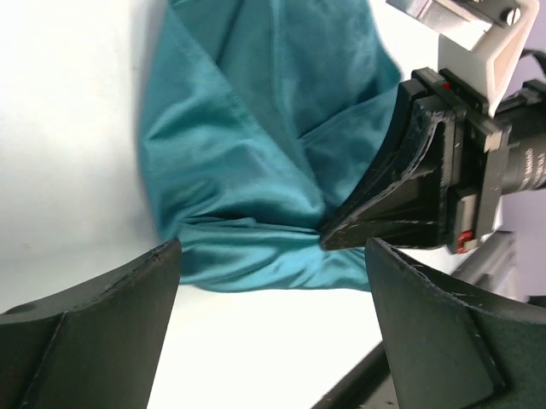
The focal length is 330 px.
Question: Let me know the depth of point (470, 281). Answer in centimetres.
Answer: Approximately 52.4cm.

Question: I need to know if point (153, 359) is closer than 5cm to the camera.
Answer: No.

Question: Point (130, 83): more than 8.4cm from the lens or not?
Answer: Yes.

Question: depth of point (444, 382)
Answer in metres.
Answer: Maybe 0.081m.

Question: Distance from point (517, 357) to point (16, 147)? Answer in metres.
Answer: They're about 0.169m apart.

